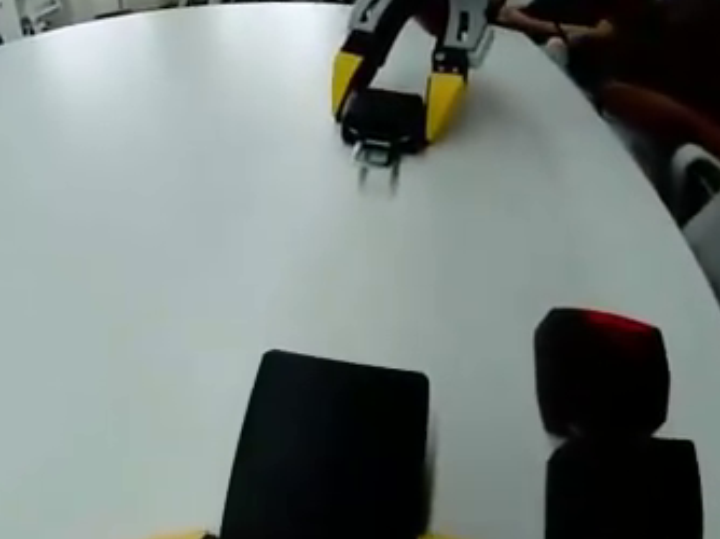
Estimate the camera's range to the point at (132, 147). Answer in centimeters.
Roughly 27.0 cm from the viewpoint.
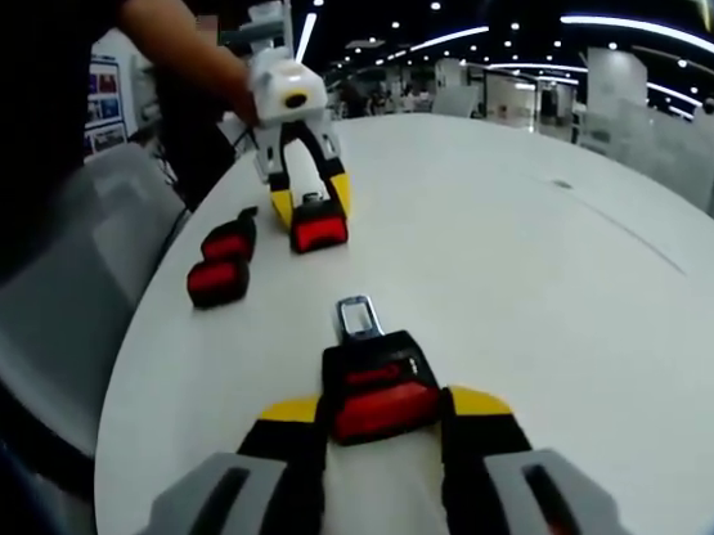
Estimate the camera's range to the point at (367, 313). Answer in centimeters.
Roughly 16.9 cm from the viewpoint.
